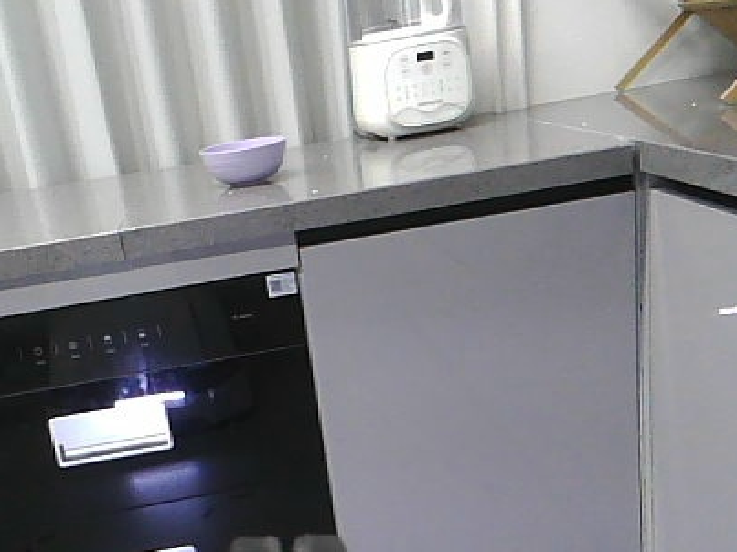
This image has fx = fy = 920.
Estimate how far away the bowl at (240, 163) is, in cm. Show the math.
Physical size ≈ 11.5 cm
Edge pixels: (207, 168), (283, 157)
Apparent size = √((283 - 207)² + (168 - 157)²) = 77 px
Depth = focal length × physical size / apparent size = 920 × 11.5 / 77 = 137.4 cm
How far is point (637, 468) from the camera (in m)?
1.393
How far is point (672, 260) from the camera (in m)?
1.180
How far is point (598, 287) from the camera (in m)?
1.280
